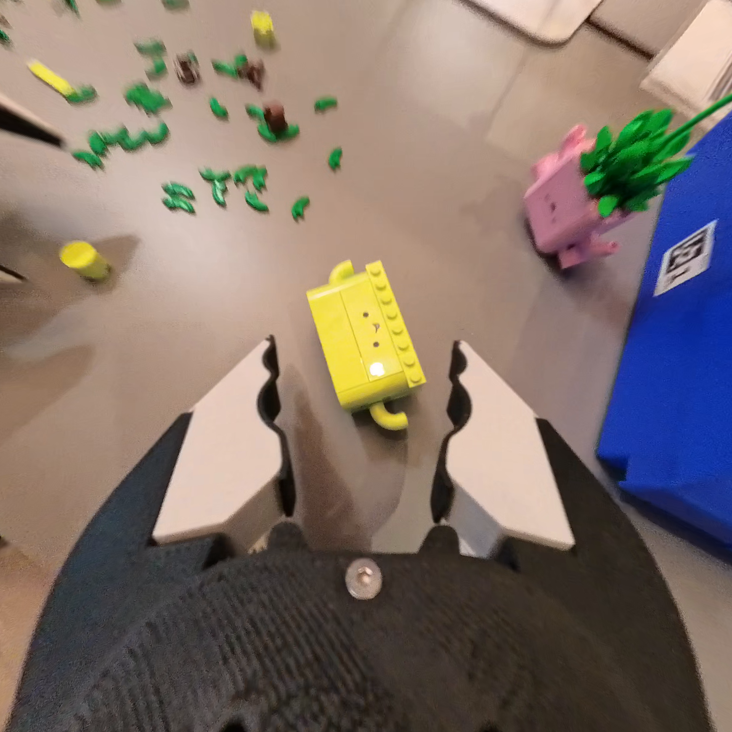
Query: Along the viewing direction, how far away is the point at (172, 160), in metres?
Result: 0.204 metres
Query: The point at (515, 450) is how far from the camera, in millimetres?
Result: 78 millimetres
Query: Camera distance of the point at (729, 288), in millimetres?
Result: 148 millimetres
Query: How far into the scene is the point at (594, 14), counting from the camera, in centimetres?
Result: 30.9 centimetres
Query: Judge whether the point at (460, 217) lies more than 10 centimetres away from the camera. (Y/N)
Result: Y
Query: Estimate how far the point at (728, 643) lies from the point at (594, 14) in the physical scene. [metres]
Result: 0.522 metres
